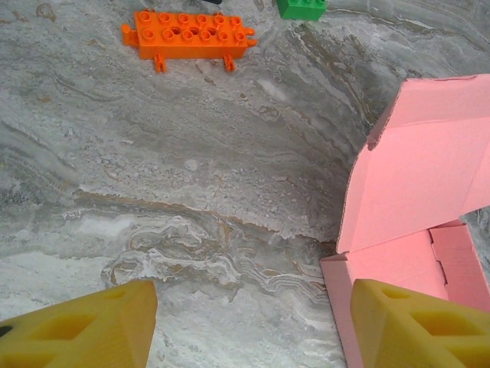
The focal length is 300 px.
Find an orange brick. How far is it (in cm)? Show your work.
Position in the image: (162, 36)
Edges: (122, 39), (254, 45)
Size in the image = sqrt((254 - 122)^2 + (45 - 39)^2) = 132 px
Actual size: about 11.8 cm
Depth = focal length * actual size / size in the image = 300 * 11.8 / 132 = 26.8 cm
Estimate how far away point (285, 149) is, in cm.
29.1
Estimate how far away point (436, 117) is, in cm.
21.5
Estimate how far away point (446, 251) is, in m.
0.32
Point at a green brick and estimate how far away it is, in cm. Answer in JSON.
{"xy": [311, 13], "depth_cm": 32.6}
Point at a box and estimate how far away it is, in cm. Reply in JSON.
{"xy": [421, 172], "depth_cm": 24.0}
